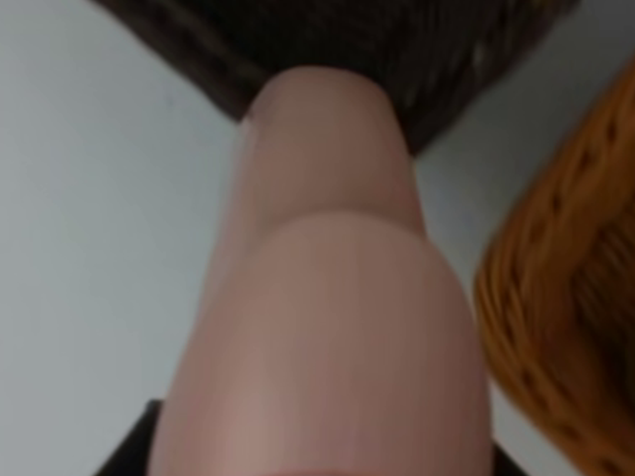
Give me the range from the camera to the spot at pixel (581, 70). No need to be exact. Approximately 34 centimetres.
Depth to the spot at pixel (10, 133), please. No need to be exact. That's 32 centimetres.
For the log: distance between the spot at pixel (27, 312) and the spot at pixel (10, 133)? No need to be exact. I'd say 7 centimetres.
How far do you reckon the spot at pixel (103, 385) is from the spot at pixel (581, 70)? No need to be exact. I'd say 22 centimetres.
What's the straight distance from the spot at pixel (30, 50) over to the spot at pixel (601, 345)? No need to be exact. About 23 centimetres, straight-line.
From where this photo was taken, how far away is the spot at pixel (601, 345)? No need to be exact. The spot at pixel (601, 345) sits about 31 centimetres away.
